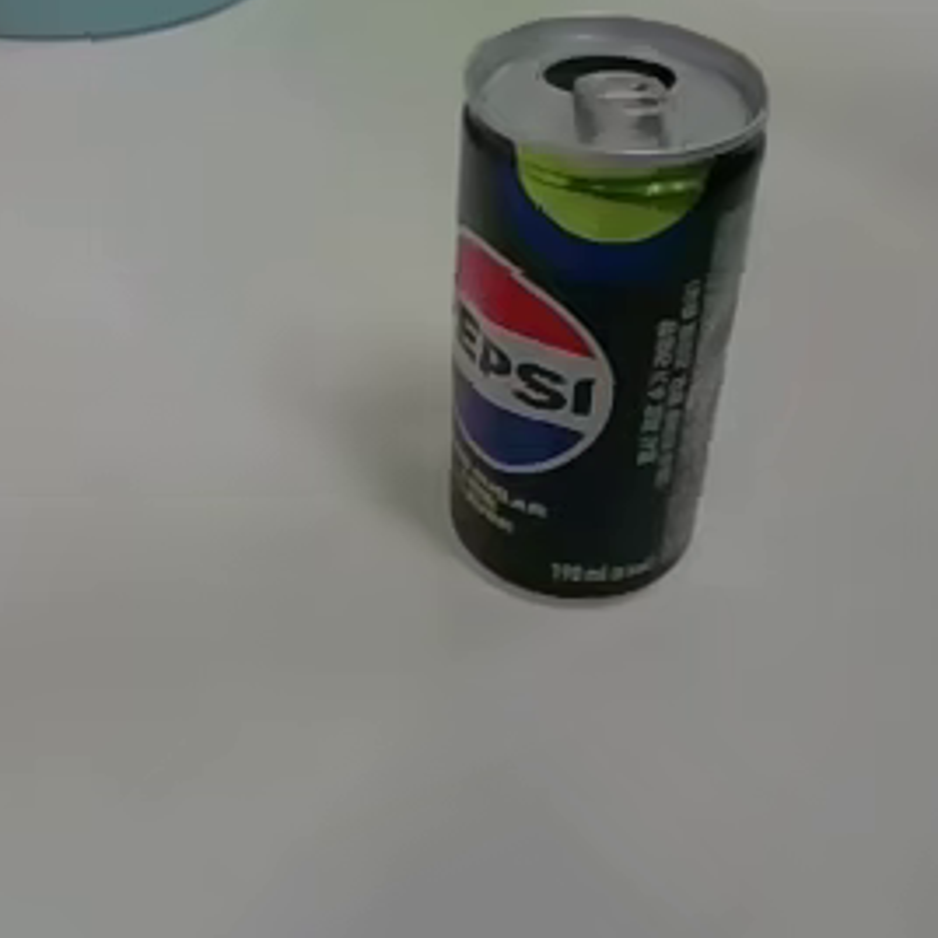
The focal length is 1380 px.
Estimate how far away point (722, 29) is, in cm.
50.3
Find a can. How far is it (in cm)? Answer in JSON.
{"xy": [603, 208], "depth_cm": 22.2}
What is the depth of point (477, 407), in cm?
25.9
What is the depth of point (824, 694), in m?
0.256
